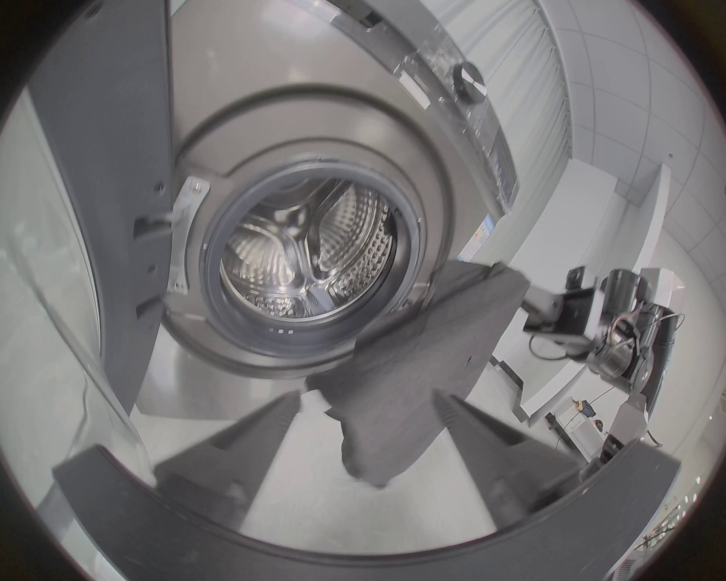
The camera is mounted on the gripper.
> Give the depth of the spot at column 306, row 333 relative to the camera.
38.2 centimetres
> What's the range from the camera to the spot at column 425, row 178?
24.0 centimetres
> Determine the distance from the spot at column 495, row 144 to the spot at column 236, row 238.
57.0 centimetres
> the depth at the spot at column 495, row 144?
23.0 centimetres
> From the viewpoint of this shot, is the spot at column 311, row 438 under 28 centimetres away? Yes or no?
no
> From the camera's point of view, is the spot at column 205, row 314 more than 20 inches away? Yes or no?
no
